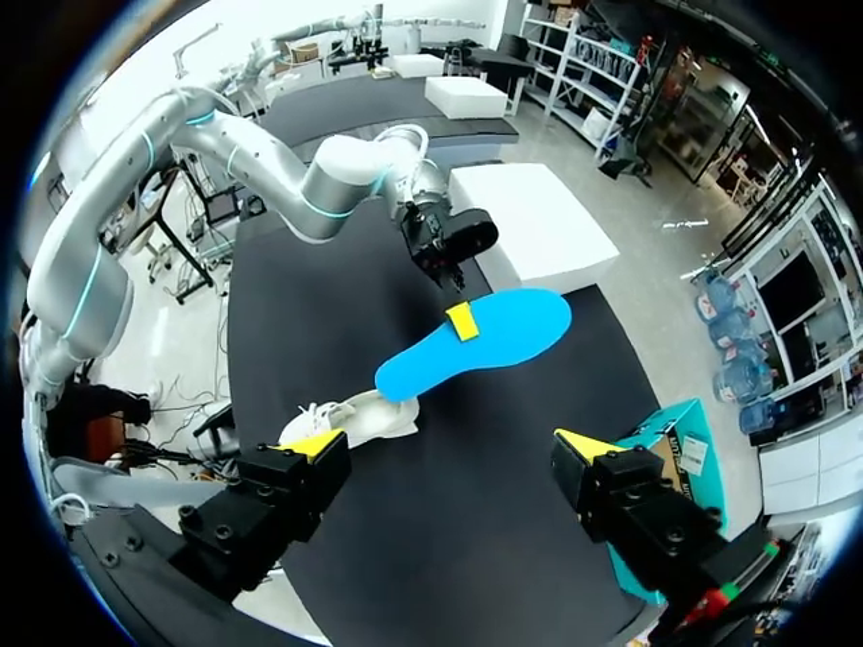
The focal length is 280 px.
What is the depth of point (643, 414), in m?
0.573
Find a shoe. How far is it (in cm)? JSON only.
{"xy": [367, 417], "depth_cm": 48.2}
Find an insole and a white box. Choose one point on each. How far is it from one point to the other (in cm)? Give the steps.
Insole: at (522, 322), depth ≈ 31.7 cm
White box: at (463, 97), depth ≈ 97.6 cm
Offset across the image ≈ 107.1 cm
Depth offset = 97.6 - 31.7 = 65.9 cm
Distance = √(offset across the image² + depth offset²) = √(107.1² + 65.9²) = 125.8 cm
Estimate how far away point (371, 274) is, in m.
0.658
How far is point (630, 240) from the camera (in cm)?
199.6
